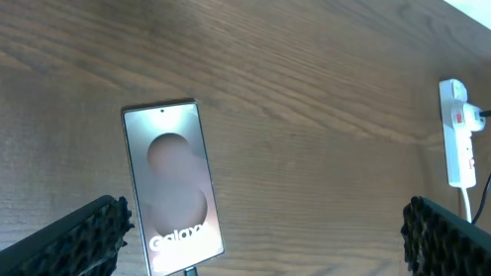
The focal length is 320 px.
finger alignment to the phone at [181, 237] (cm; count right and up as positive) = [-8.4, -18.9]
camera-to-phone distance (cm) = 31.8
